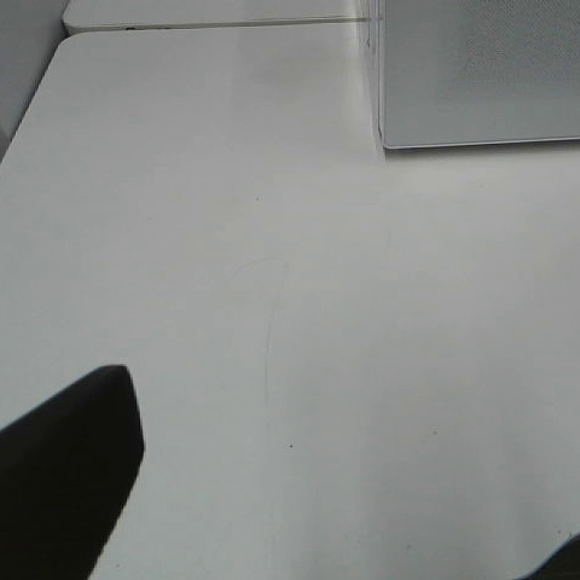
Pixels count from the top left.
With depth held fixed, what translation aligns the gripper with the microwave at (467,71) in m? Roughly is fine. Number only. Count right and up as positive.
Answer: [0.08, 0.05]
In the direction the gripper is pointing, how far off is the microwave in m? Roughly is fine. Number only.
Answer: 0.40
